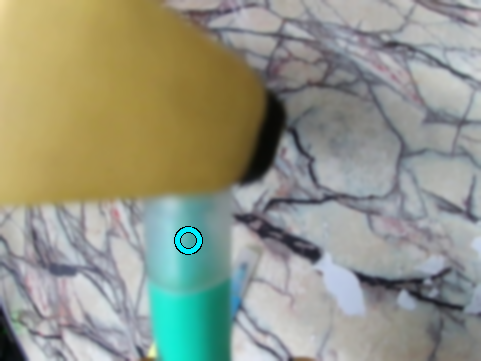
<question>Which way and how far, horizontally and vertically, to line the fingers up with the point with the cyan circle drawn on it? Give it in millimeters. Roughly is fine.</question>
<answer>Left by 8 mm / up by 54 mm.</answer>
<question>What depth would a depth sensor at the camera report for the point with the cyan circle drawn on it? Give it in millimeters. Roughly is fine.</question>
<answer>49 mm.</answer>
